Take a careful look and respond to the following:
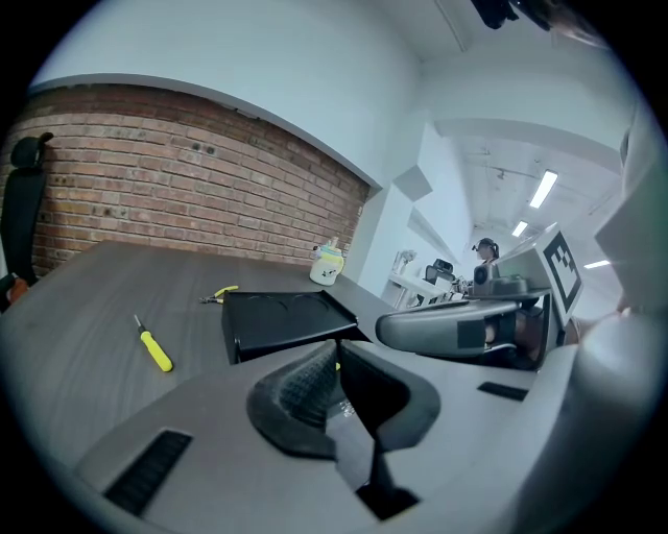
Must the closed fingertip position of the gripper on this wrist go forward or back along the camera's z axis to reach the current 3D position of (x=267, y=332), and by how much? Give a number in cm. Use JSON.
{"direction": "forward", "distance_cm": 10.2}

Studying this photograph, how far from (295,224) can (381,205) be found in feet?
2.011

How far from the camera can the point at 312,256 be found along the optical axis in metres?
1.053

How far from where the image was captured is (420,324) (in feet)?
0.310

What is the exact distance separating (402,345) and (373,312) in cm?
48.8

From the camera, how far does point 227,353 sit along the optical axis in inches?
8.31

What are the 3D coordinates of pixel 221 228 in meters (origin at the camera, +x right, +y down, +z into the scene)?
(-0.548, -0.176, 0.656)

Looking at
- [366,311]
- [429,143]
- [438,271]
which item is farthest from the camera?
[438,271]

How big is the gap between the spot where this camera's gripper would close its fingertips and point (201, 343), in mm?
264

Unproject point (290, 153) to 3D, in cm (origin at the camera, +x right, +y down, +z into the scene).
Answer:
(-23.7, -59.6, 72.1)

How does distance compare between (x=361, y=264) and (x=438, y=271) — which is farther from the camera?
(x=438, y=271)

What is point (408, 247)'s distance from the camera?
1.910 meters

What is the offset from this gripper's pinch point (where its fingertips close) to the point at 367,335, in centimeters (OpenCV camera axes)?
(8.2, 14.0, 29.7)

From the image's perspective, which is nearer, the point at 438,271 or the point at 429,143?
the point at 429,143

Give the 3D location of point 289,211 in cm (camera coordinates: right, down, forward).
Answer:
(-25.7, -30.6, 84.4)

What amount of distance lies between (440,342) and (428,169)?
1325 mm

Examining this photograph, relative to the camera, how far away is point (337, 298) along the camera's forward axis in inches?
22.77

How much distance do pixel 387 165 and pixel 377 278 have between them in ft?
2.955

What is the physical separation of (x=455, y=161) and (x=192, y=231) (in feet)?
10.402

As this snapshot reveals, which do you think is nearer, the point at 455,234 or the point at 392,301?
the point at 392,301

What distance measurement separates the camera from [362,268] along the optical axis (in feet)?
3.731

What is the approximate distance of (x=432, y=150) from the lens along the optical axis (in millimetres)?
933

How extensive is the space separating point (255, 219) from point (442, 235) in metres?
2.587

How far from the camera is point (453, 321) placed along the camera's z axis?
84 millimetres

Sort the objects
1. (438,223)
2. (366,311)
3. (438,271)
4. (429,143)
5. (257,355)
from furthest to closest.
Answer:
(438,271), (438,223), (429,143), (366,311), (257,355)

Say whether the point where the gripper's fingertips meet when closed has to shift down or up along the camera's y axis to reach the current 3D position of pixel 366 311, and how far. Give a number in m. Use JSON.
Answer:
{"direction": "down", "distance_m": 0.116}

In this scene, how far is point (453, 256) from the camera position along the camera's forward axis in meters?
3.342
